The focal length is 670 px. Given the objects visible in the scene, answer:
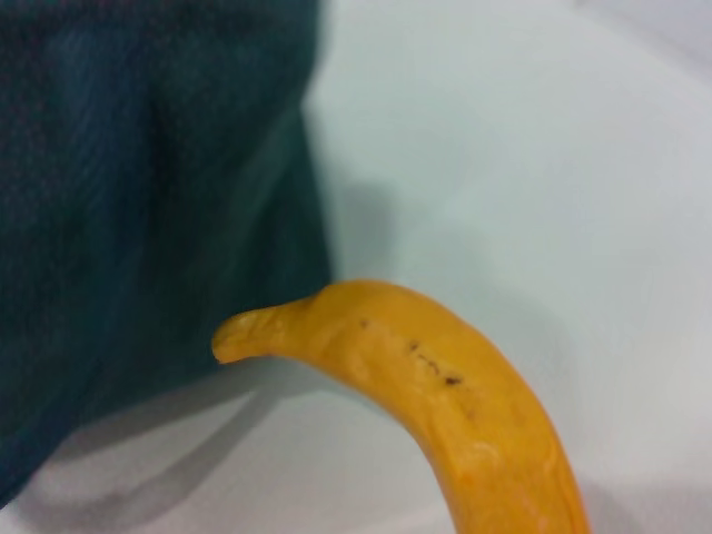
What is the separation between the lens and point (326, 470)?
0.283m

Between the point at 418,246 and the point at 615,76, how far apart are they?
0.181 metres

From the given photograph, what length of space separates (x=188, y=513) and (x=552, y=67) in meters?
0.327

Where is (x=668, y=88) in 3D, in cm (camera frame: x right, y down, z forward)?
(18.5, -11.1, 41.4)

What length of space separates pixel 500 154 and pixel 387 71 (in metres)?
0.094

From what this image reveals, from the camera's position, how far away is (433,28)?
44.0 centimetres

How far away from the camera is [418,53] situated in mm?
427

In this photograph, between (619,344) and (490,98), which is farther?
(490,98)

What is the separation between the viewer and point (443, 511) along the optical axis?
0.902ft

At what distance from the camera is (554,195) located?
0.364m

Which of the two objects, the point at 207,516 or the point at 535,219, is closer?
the point at 207,516

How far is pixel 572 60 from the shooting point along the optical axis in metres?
0.424

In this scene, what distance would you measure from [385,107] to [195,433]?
21.7 centimetres

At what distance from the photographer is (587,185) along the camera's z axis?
0.369 meters

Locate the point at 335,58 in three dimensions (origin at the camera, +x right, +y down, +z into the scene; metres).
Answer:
(-0.018, -0.134, 0.427)

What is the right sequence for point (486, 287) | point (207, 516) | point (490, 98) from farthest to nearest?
1. point (490, 98)
2. point (486, 287)
3. point (207, 516)

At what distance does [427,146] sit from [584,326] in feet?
0.444

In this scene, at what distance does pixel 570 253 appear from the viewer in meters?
0.343

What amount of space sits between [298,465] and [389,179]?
164 mm

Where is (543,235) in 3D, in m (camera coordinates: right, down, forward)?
(0.093, -0.018, 0.347)

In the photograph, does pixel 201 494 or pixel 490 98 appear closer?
pixel 201 494

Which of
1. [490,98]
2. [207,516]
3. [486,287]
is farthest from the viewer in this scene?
[490,98]

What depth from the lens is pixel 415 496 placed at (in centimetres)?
28.0
